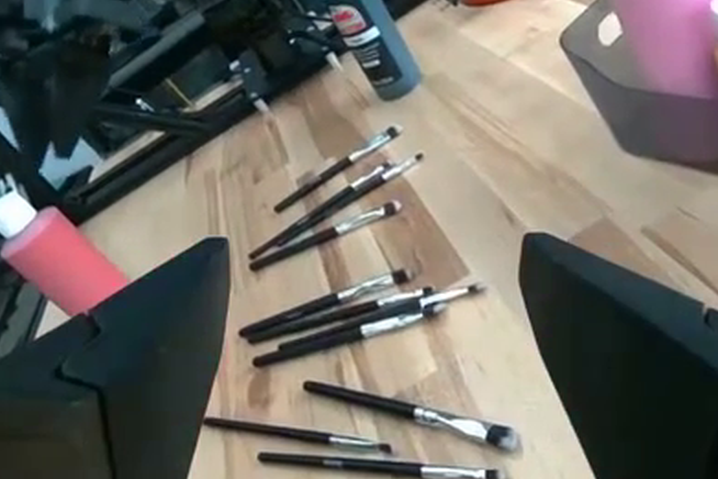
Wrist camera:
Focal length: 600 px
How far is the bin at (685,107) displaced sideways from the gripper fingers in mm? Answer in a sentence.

With respect to the gripper tips, the lateral displacement of the bin at (685,107) is 175 mm right.

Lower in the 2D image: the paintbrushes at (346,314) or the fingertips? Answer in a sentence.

The paintbrushes at (346,314) is lower in the 2D image.

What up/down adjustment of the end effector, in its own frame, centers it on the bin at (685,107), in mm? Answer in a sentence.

For the arm to point straight at the bin at (685,107), its up/down shift in the gripper's frame is 30 mm down.

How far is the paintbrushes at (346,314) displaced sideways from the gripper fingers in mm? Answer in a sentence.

With respect to the gripper tips, the lateral displacement of the paintbrushes at (346,314) is 1 mm left.

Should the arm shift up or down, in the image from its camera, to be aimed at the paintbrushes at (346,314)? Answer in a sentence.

In image space, the end effector points at the paintbrushes at (346,314) after moving down.

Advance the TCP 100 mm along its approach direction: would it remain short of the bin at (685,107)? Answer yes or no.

yes

